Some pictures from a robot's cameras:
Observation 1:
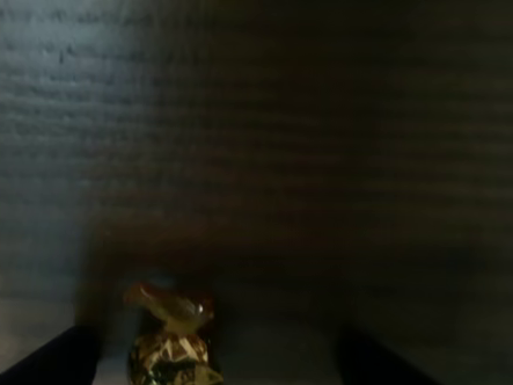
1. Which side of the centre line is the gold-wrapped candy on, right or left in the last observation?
left
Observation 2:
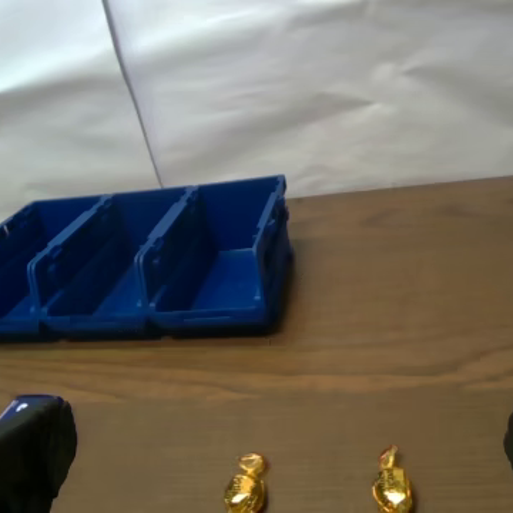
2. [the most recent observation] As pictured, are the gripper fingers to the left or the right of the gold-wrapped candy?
left
